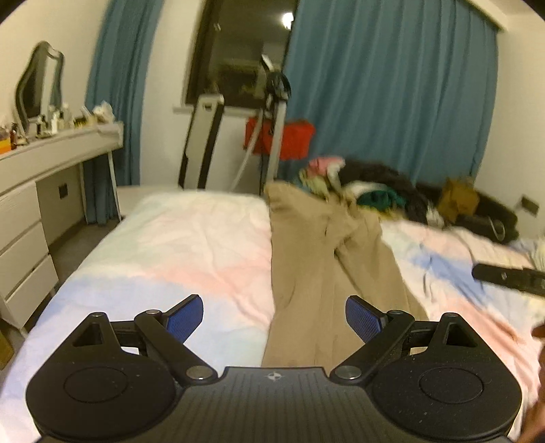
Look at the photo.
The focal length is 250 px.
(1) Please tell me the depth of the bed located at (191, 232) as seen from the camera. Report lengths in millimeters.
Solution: approximately 461 mm
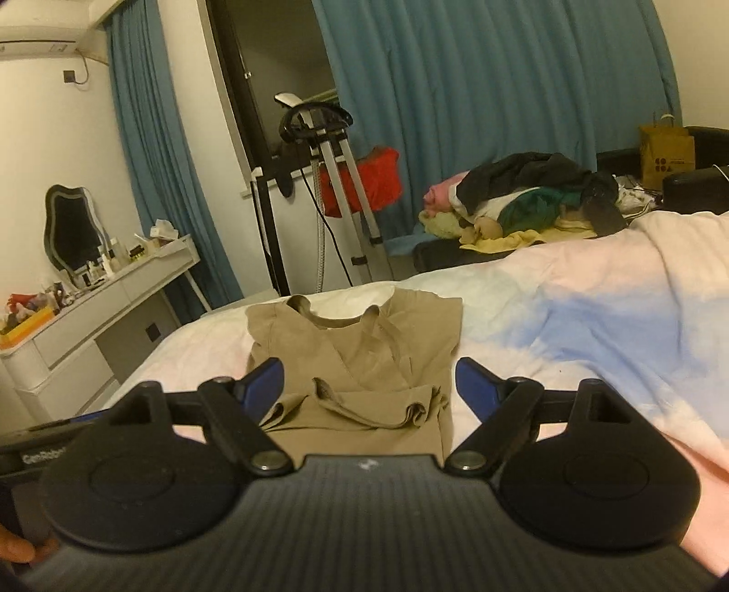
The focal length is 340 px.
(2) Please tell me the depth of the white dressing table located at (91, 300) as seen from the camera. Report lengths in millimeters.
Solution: approximately 973 mm
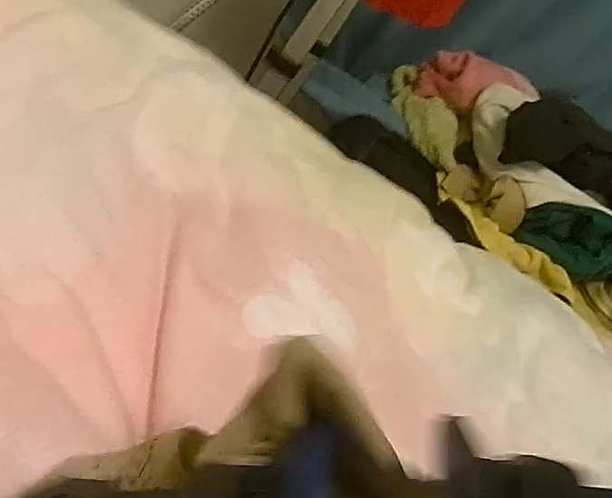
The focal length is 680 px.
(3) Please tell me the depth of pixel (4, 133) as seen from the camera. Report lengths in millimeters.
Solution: approximately 253 mm
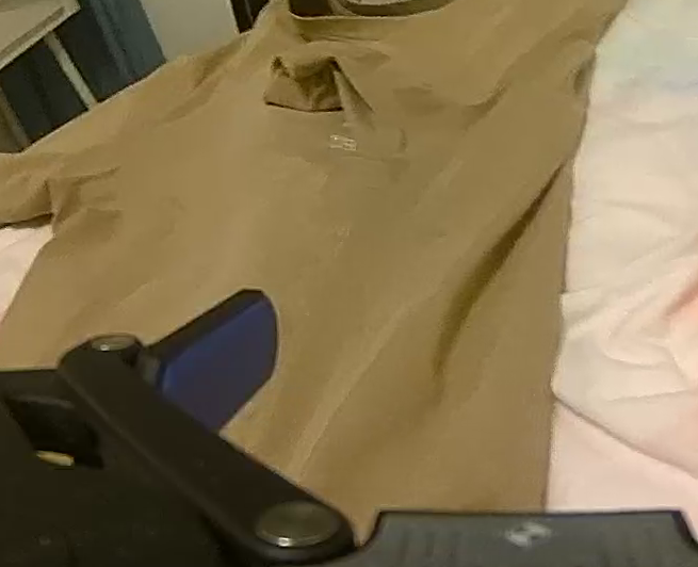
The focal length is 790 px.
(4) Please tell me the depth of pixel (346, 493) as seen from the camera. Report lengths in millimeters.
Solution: approximately 273 mm
